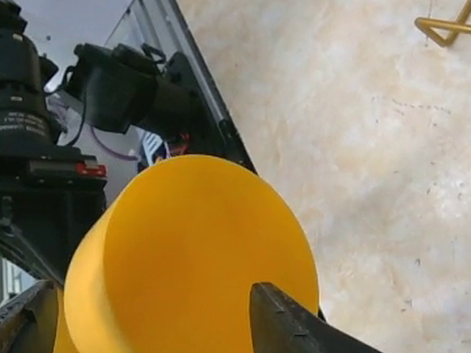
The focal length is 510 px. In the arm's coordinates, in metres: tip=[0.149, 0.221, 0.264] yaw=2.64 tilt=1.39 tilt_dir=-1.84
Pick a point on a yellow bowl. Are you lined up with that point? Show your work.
Yellow bowl: at (164, 272)
Where the gripper would land if lowered straight down: (198, 290)
Gap right in the image ≈ -0.006 m
Gap up in the image ≈ 0.006 m
Image right, in the arm's axes = (cos(yaw), sin(yaw)) = (cos(2.64), sin(2.64)) = (-0.877, 0.481)
Image up, in the arm's axes = (-sin(yaw), cos(yaw)) = (-0.481, -0.877)
Move = gap right × image right + gap up × image up = -0.006 × (-0.877, 0.481) + 0.006 × (-0.481, -0.877) = (0.002, -0.008) m
New position = tip + move = (0.149, 0.221) + (0.002, -0.008) = (0.151, 0.213) m
Length of the move = √(0.002² + (-0.008)²) = 0.008 m
Lined up (within 0.02 m)? 0.008 < 0.02, so yes
